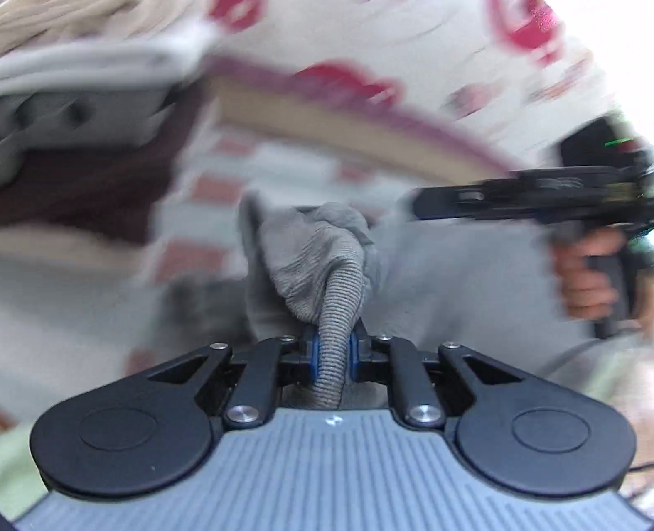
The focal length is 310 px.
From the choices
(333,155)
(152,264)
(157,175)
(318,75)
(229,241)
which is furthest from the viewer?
(333,155)

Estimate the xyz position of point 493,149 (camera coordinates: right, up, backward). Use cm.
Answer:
(38.9, 27.0, -61.4)

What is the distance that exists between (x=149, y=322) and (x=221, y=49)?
1.477ft

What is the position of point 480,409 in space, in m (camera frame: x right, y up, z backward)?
(0.037, -0.035, -0.063)

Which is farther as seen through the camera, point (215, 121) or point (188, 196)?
point (215, 121)

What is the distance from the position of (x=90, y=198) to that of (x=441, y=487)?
0.840 feet

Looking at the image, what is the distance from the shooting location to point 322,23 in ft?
1.331

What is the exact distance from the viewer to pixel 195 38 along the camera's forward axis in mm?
178

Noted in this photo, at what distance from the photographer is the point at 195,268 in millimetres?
286

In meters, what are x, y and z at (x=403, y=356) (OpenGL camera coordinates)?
(0.023, -0.028, -0.090)

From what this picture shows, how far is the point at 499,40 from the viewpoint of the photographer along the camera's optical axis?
1.442 ft

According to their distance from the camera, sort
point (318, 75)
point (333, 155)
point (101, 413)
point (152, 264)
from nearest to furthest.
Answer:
1. point (101, 413)
2. point (152, 264)
3. point (318, 75)
4. point (333, 155)

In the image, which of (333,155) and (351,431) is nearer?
(351,431)

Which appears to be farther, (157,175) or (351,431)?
(157,175)

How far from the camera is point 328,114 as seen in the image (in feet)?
1.750

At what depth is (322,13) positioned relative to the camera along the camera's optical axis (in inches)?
15.52

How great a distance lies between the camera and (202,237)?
315 mm

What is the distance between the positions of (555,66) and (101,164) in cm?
86.8

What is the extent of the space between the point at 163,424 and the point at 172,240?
0.278 meters

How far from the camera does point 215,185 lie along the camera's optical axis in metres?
0.387

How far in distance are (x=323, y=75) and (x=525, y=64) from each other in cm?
45.9

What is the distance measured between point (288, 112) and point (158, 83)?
1.316ft

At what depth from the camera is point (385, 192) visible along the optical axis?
0.546m
